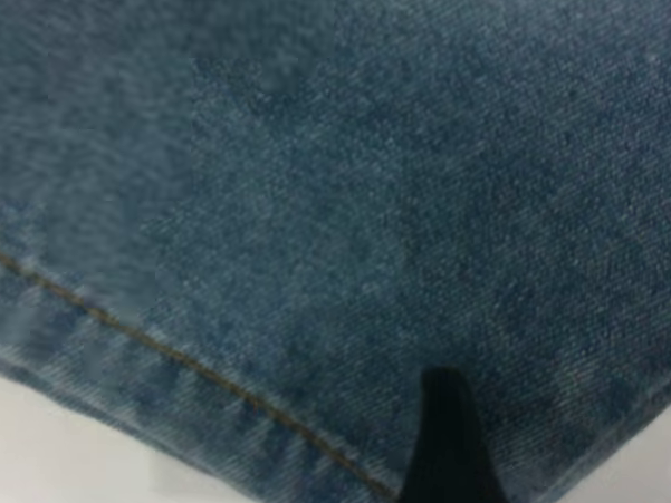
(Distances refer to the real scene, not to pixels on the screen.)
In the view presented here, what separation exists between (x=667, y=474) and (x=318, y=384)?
2.50 inches

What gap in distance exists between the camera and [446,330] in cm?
11.8

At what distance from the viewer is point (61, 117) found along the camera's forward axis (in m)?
0.12

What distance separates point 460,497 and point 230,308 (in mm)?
53

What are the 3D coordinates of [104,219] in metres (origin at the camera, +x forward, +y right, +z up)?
(0.120, -0.040, 0.006)

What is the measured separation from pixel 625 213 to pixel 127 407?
9.1cm

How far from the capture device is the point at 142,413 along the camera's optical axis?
0.12m

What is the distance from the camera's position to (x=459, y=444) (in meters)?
0.10

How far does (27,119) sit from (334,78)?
5.3 centimetres

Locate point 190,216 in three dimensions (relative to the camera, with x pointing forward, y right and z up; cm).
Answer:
(12.0, -2.5, 0.6)

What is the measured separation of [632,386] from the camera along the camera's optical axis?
118 mm

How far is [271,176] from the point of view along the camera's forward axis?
0.12m

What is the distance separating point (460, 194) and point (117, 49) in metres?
0.06

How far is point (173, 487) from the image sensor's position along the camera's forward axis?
0.406 ft

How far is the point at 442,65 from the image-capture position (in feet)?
0.39

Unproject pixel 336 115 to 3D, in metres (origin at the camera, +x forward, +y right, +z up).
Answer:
(0.120, 0.000, 0.024)

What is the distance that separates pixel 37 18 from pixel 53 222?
0.04 m

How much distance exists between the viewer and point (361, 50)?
0.392 feet
